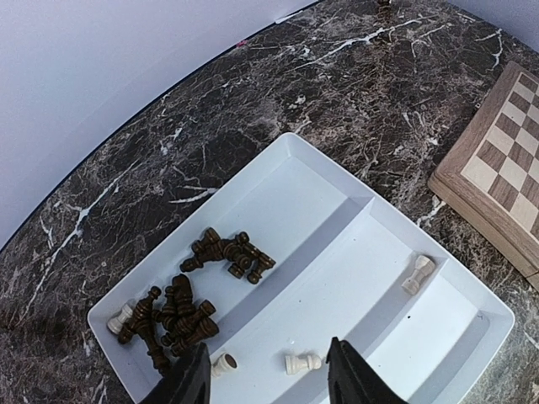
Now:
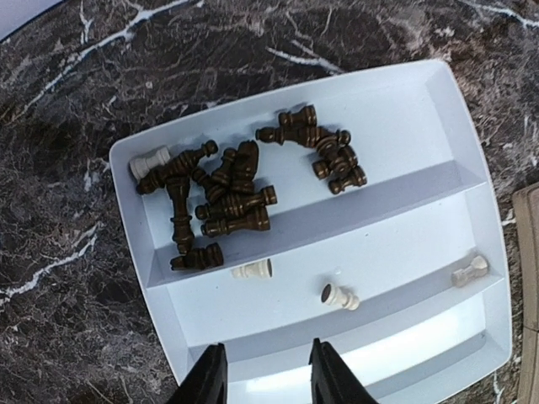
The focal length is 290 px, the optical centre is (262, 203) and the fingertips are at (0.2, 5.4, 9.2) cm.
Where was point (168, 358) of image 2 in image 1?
out of view
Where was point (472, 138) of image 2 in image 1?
[342, 172]
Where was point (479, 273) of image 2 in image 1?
[427, 270]
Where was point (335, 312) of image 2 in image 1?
[305, 376]
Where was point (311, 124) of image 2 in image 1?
[214, 242]
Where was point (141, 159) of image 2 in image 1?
[114, 318]
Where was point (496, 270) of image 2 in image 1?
[440, 257]
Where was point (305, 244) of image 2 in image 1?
[252, 331]
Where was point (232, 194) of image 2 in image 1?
[180, 318]
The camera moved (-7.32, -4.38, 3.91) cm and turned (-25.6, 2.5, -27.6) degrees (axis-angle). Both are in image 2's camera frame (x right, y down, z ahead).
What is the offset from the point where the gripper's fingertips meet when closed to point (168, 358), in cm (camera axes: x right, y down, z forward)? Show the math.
Same point in image 1: out of view, so can't triangulate
Depth by eye: about 17.0 cm
Right of the camera: about -6.4 cm
Down from the camera: about 10.5 cm
Offset = (right, down, depth) - fingertips = (-6.4, 10.5, 17.0) - (0.2, 5.4, 9.2) = (-6.6, 5.1, 7.8) cm
Between the fingers? no
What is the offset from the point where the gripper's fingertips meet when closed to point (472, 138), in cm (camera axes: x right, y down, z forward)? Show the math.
Same point in image 1: (342, 172)
Lens distortion: too large to triangulate
Depth by eye: about 17.8 cm
Right of the camera: about 16.1 cm
Down from the camera: about -5.0 cm
Offset = (right, down, depth) - fingertips = (16.1, -5.0, 17.8) - (0.2, 5.4, 9.2) = (15.9, -10.4, 8.6) cm
Between the fingers? no
